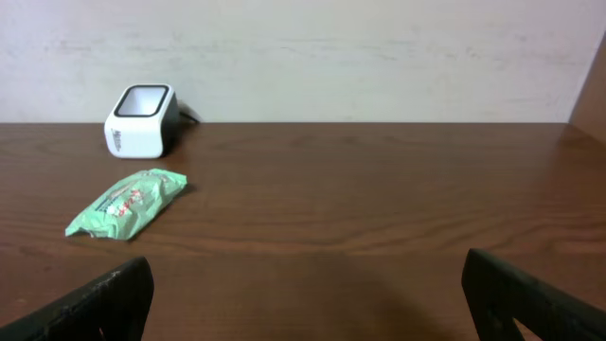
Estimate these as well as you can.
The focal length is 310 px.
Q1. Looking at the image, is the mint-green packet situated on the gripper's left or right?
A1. left

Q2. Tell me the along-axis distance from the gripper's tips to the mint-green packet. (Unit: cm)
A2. 20.5

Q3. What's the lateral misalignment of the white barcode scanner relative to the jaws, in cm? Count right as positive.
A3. -24.0

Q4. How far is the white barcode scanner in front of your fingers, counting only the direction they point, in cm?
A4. 37.3

